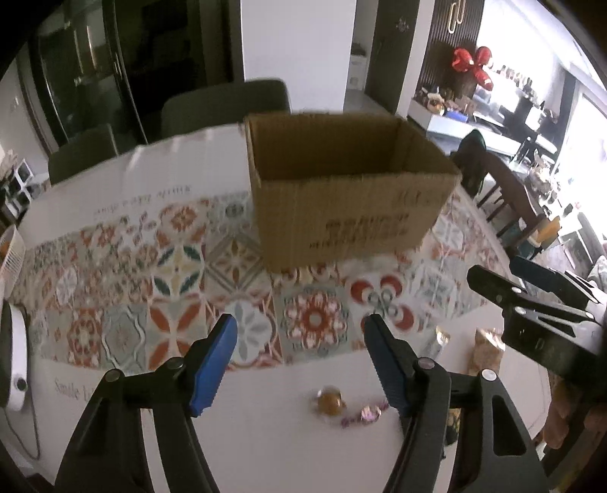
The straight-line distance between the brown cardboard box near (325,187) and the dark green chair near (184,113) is 0.566 m.
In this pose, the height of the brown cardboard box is 0.149 m.
